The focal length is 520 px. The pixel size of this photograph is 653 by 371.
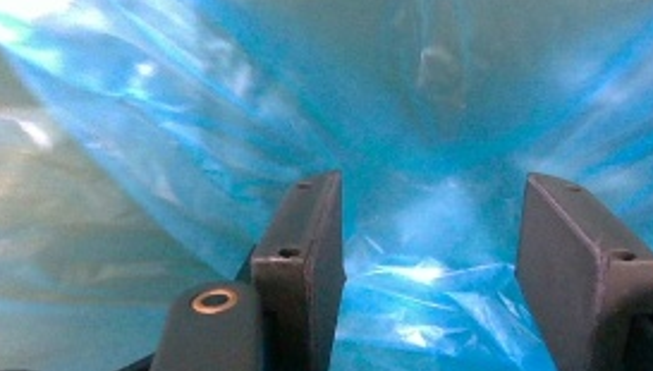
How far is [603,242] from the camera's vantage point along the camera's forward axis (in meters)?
0.07

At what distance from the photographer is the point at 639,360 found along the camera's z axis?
0.227ft

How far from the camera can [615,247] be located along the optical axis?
0.07 meters

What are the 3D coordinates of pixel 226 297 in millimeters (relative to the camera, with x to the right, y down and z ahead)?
(-14, 16, 75)

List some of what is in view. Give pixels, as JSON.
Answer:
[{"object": "liner", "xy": [405, 68]}]

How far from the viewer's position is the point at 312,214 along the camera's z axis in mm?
92

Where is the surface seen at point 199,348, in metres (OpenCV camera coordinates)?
(-0.015, 0.020, 0.064)

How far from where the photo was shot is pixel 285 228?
87 millimetres

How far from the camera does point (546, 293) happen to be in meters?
0.09

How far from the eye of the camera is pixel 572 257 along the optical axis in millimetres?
80

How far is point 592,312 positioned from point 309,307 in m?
0.04

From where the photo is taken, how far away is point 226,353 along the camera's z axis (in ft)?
0.21
